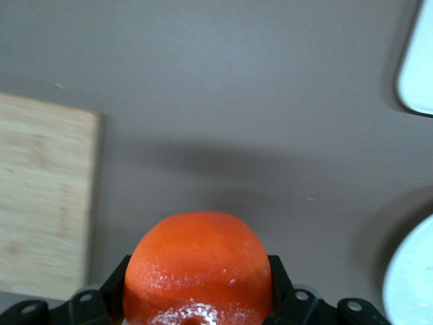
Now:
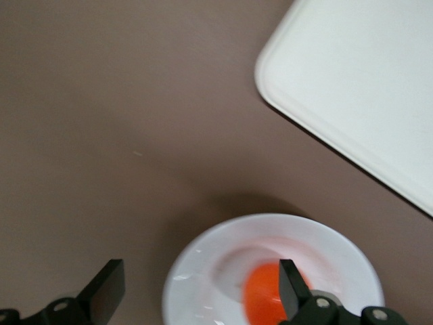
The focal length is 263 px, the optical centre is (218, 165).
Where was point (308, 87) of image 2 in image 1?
out of view
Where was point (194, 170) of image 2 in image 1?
[363, 189]
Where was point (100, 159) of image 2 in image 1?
[278, 215]
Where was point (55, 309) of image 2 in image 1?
on the gripper
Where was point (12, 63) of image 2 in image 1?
[176, 169]
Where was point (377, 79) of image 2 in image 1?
out of view
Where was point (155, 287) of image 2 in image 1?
[357, 297]
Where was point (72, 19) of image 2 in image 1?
[217, 110]
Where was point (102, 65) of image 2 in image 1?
[256, 137]
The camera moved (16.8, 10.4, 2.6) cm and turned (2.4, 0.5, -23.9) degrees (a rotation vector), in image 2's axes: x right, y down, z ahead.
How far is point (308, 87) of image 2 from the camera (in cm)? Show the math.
Same point in image 1: out of view, so can't triangulate
Depth ≈ 25.9 cm
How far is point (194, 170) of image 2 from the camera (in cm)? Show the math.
Same point in image 1: (363, 189)
Lens distortion: small
With the camera's turn undone = (363, 189) rotated by (-2.4, -0.5, 23.9) degrees = (337, 256)
Disparity in x = 337 - 194 = 143 px
Pixels from centre = 337 - 218 = 119 px
Depth = (focal length · move right - pixels from centre · move ahead) / disparity = (263 · 16.8 - 119 · 2.6) / 143 = (4418.4 - 309.4) / 143 = 4109 / 143 = 28.7 cm
